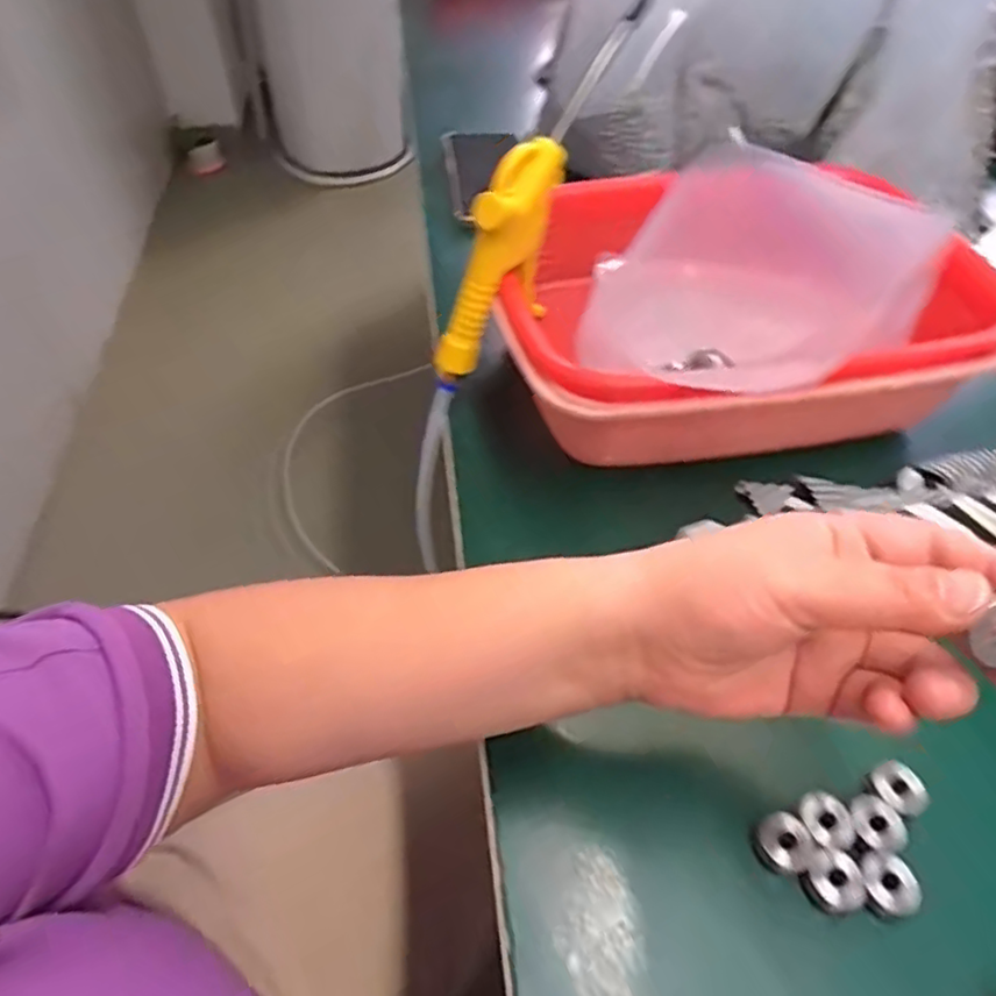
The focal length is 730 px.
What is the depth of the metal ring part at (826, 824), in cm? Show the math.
Edges: (810, 792), (848, 849)
Real size ~ 2.7 cm
Apparent size = sqrt((848 - 810)**2 + (849 - 792)**2) = 69 px
Distance from the camera = focal length * real size / apparent size = 730 * 2.7 / 69 = 28.6 cm
